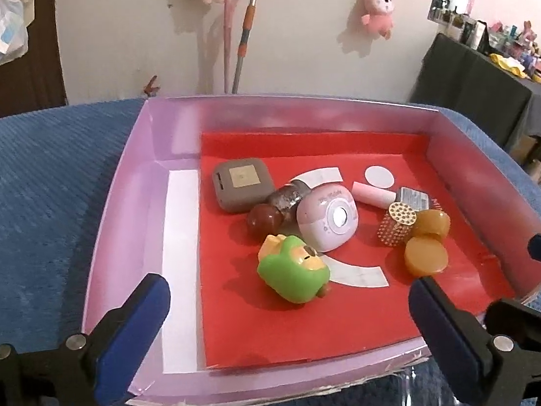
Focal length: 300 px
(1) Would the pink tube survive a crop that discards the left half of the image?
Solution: Yes
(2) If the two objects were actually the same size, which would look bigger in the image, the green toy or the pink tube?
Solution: The green toy
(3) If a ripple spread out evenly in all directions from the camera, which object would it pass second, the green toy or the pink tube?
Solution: The pink tube
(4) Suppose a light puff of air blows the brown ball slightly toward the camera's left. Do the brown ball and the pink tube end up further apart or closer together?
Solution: Further apart
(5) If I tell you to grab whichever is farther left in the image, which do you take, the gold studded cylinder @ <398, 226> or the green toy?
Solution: The green toy
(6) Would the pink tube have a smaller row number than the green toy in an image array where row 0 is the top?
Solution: Yes
